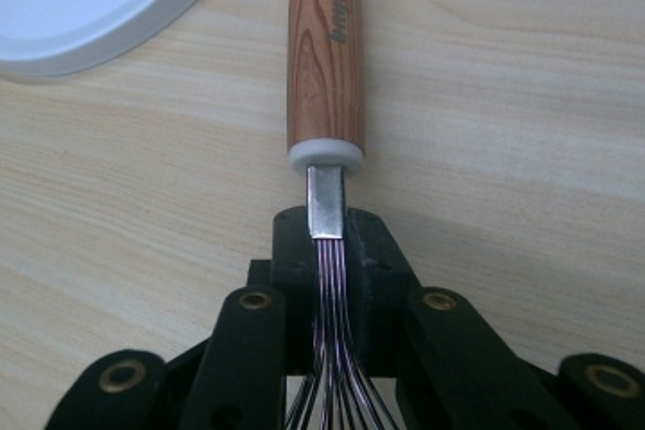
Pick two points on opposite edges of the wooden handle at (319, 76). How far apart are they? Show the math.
True size ≈ 1.8 cm
Endpoints: (289, 76), (361, 76)
Size in pixels = 361 - 289 = 72 px
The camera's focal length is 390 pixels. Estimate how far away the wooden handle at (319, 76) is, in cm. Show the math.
Depth = focal length * true size / size in pixels = 390 * 1.8 / 72 = 9.8 cm
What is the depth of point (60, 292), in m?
0.155
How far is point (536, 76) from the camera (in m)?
0.117
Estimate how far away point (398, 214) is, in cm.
12.1
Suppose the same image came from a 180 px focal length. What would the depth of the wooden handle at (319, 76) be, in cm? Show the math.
Depth = focal length * true size / size in pixels = 180 * 1.8 / 72 = 4.5 cm
